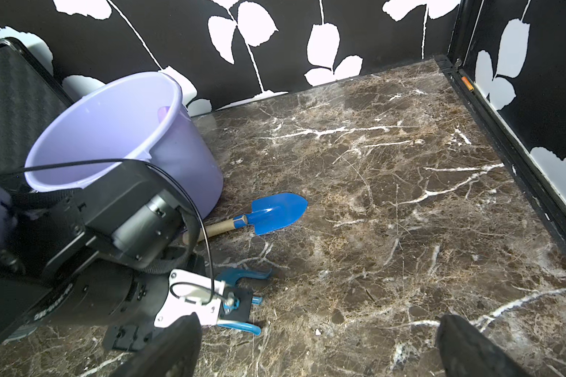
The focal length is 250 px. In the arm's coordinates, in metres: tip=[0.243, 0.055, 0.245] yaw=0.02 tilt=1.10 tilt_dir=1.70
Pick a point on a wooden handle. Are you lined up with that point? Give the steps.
Wooden handle: pixel (220, 229)
Going straight down, the gripper lands at: (359, 357)
Gap right in the image ≈ -0.210 m
Gap up in the image ≈ 0.163 m
Image right, in the arm's axes = (cos(yaw), sin(yaw)) = (cos(0.02), sin(0.02)) = (1.000, 0.020)
Image up, in the arm's axes = (-sin(yaw), cos(yaw)) = (-0.020, 1.000)
Move = gap right * image right + gap up * image up = -0.210 * (1.000, 0.020) + 0.163 * (-0.020, 1.000) = (-0.213, 0.159) m
Target = tip + move = (0.243, 0.055) + (-0.213, 0.159) = (0.030, 0.214) m
Distance to move = sqrt((-0.213)^2 + 0.159^2) = 0.266 m
Lined up (within 0.02 m)? 0.266 >= 0.02, so no
